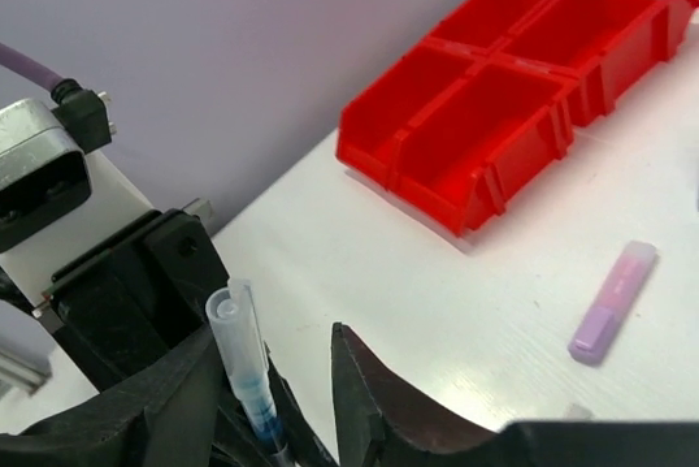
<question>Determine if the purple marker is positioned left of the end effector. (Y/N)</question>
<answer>N</answer>
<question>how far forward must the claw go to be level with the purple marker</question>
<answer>Roughly 147mm ahead of the tips.</answer>
